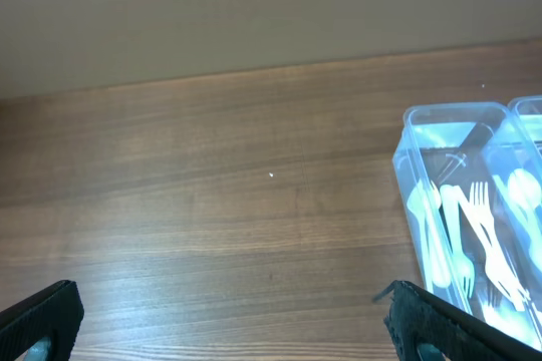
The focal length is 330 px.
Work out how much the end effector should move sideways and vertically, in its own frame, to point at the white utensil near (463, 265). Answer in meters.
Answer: In the gripper's frame, pointing the fingers straight at the white utensil near (463, 265) calls for a shift of 0.293 m to the right and 0.209 m down.
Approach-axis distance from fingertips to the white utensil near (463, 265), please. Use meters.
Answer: Counting only the direction the gripper points, the white utensil near (463, 265) is ahead of the jaw tips by 0.257 m.
